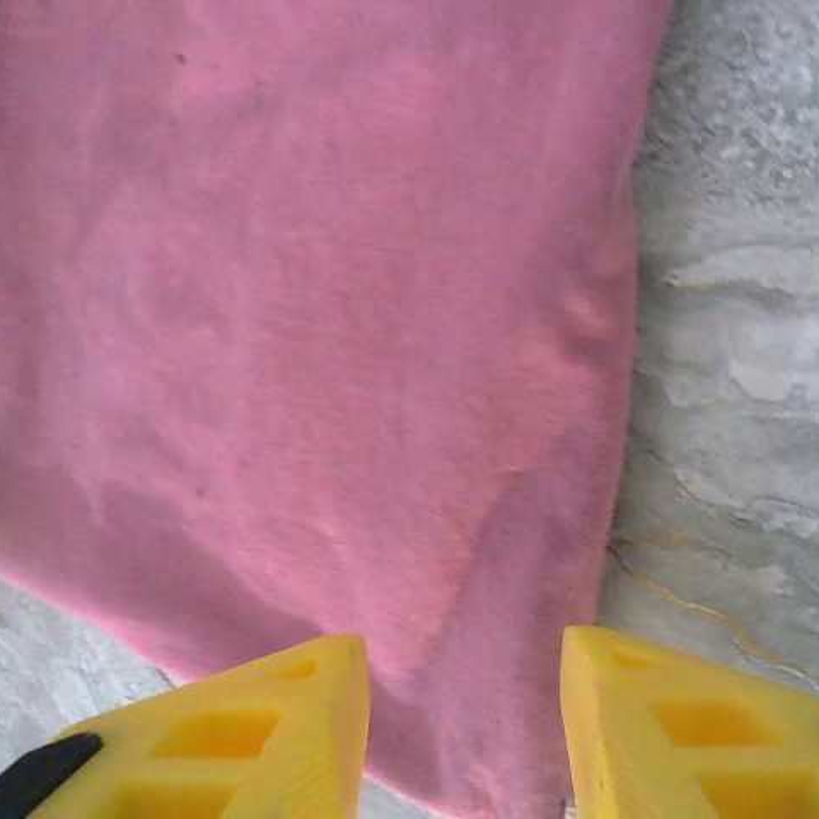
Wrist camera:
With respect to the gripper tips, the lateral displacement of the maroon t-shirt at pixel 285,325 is 41mm left.
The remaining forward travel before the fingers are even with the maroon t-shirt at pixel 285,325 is 79mm.
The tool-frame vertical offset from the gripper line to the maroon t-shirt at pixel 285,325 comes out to 24mm up.
